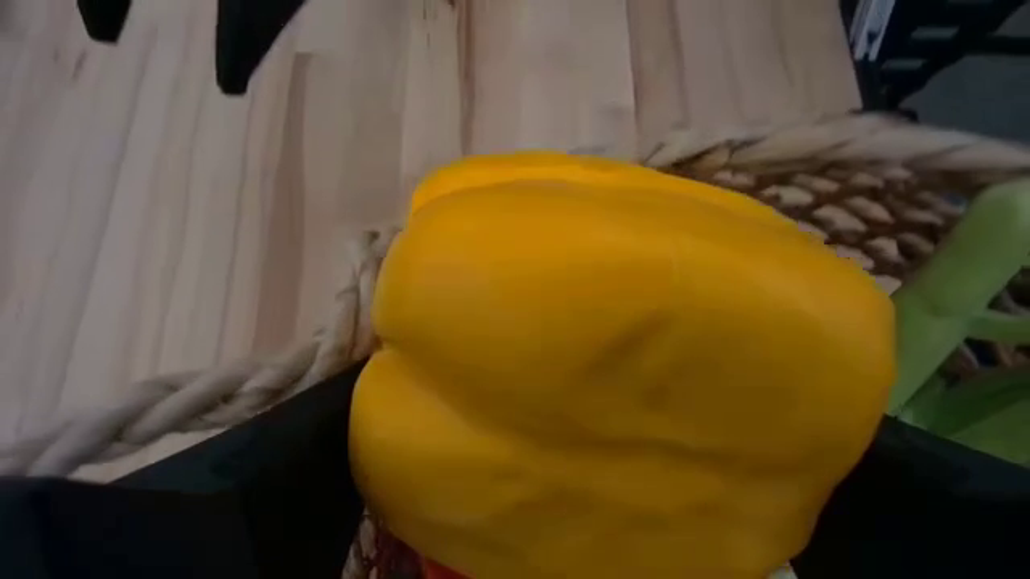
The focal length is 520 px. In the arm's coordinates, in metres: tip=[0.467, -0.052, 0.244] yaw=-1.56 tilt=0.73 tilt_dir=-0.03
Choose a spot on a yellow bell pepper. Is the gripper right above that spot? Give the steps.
Yellow bell pepper: at (620, 380)
Where the gripper would land: (566, 385)
Gap right in the image ≈ 0.001 m
Gap up in the image ≈ -0.009 m
Image right, in the arm's axes = (cos(yaw), sin(yaw)) = (cos(-1.56), sin(-1.56)) = (0.011, -1.000)
Image up, in the arm's axes = (-sin(yaw), cos(yaw)) = (1.000, 0.011)
Move = gap right × image right + gap up × image up = 0.001 × (0.011, -1.000) + (-0.009) × (1.000, 0.011) = (-0.009, -0.001) m
New position = tip + move = (0.467, -0.052) + (-0.009, -0.001) = (0.458, -0.053) m
Distance to move = √((-0.009)² + (-0.001)²) = 0.009 m
Lined up (within 0.02 m)? 0.009 < 0.02, so yes
